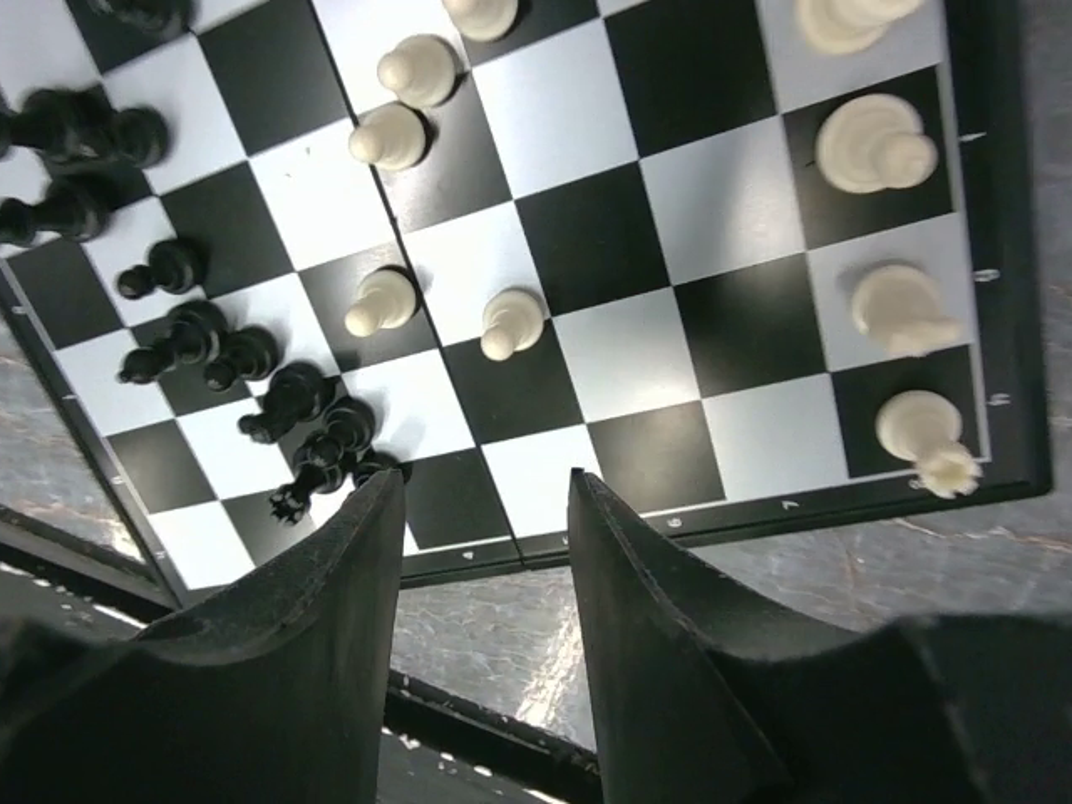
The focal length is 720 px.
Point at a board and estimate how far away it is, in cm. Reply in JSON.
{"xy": [618, 188], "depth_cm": 17.2}
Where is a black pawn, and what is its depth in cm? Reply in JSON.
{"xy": [188, 344], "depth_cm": 20.3}
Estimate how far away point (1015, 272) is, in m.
0.161
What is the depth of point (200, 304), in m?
0.209
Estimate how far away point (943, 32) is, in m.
0.145
